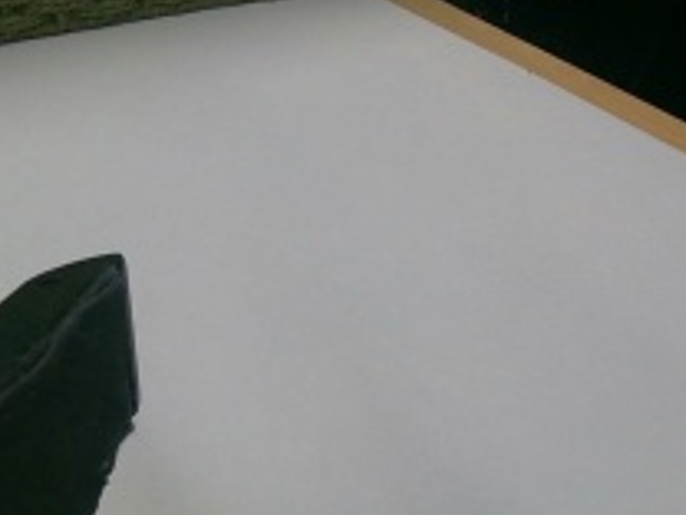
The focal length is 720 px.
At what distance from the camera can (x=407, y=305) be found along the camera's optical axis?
10.37 inches

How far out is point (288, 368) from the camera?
0.23 m

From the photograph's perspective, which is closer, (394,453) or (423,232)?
(394,453)

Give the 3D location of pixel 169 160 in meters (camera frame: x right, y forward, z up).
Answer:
(-0.072, 0.304, 0.041)

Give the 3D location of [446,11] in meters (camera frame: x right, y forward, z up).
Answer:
(0.083, 0.562, 0.195)

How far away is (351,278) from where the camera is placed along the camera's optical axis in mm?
268

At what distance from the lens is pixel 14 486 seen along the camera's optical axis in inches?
2.61

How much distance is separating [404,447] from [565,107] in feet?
0.92

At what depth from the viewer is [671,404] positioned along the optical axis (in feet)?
0.82

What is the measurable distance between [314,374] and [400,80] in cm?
22.6

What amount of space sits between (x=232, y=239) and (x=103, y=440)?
0.628 feet

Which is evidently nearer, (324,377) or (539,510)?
(539,510)

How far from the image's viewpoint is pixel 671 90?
1.70 metres

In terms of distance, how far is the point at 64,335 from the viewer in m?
0.07

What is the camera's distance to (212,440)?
20.5 centimetres

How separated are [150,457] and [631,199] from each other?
266 mm

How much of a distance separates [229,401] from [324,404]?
29mm

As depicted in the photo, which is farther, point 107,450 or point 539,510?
point 539,510

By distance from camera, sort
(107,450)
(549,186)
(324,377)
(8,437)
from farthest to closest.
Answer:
(549,186) > (324,377) > (107,450) > (8,437)

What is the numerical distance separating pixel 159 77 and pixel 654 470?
27.8 cm

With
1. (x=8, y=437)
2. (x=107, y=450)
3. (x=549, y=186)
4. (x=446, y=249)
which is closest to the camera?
(x=8, y=437)

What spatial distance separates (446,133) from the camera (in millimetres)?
368

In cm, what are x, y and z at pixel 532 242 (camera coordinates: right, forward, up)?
(8.3, 31.0, 0.7)
